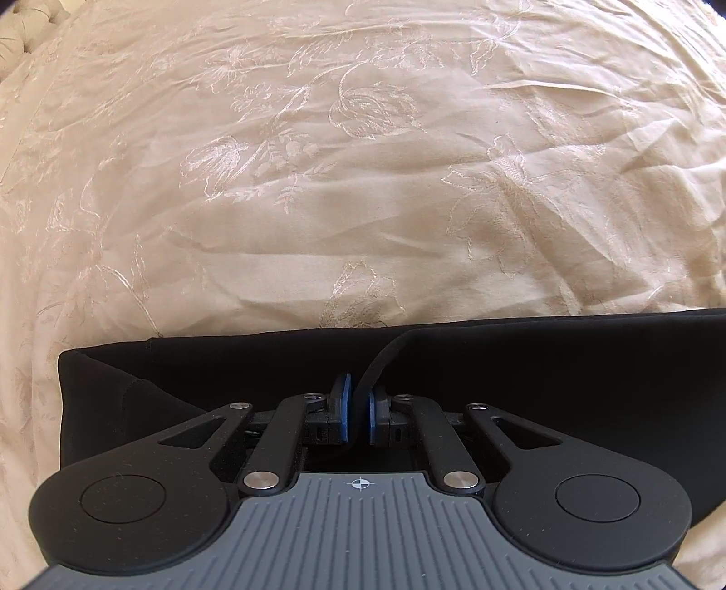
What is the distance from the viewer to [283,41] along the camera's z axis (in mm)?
233

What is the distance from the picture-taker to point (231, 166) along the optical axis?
19.8cm

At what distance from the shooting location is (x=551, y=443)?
0.229 feet

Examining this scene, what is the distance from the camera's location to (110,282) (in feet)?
0.648

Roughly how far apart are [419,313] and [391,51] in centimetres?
20.3

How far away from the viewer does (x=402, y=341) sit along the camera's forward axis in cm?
13.2

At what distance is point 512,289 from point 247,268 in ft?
0.463

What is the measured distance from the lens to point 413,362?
0.136 meters

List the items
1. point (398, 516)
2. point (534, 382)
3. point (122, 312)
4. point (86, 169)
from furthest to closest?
point (86, 169) > point (122, 312) > point (534, 382) > point (398, 516)

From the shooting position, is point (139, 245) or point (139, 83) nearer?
point (139, 245)

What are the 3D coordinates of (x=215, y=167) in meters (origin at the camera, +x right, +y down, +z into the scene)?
(-0.097, -0.089, 0.201)

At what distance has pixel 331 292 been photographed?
16.8 cm

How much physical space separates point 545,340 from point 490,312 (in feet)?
0.109

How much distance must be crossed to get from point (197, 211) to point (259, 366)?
0.116 metres

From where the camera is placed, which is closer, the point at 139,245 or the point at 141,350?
the point at 141,350

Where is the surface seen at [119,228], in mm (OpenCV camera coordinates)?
(-185, -54, 208)

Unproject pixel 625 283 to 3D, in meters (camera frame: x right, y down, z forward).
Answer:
(0.152, -0.008, 0.143)

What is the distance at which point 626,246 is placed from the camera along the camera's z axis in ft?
0.483

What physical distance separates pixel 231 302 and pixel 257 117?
13.6cm

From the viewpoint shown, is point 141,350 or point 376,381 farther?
point 141,350

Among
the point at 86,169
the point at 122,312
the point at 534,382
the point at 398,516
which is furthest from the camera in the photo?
the point at 86,169

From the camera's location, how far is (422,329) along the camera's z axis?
13.5cm

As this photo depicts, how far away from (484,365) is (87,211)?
13.04 inches
